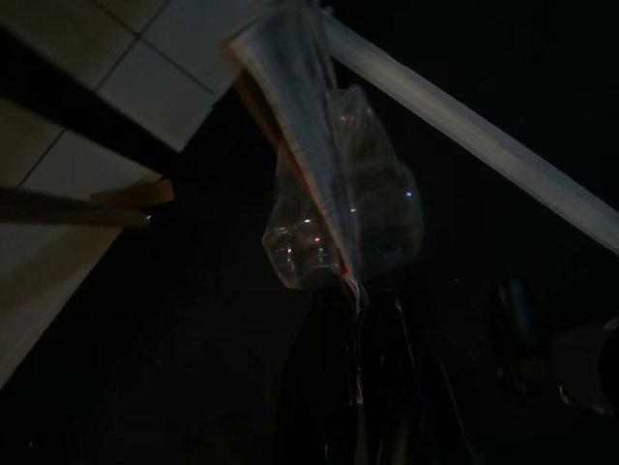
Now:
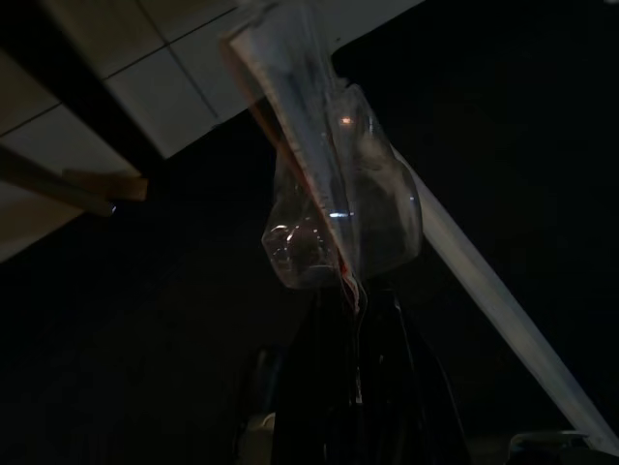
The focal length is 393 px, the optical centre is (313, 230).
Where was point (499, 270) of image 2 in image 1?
[544, 156]
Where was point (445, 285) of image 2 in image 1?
[492, 188]
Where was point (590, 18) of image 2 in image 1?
out of view
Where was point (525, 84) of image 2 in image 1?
out of view
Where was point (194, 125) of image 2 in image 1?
[195, 109]
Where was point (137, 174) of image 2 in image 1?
[159, 177]
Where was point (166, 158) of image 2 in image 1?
[180, 151]
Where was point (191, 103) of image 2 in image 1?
[184, 88]
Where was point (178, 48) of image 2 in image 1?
[151, 38]
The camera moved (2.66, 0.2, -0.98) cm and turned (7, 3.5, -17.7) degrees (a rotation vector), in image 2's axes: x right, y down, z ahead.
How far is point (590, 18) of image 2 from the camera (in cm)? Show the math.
In image 1: out of view, so can't triangulate
Depth by eye ≈ 85.2 cm
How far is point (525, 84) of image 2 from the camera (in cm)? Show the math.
In image 1: out of view, so can't triangulate
Depth by eye ≈ 81.0 cm
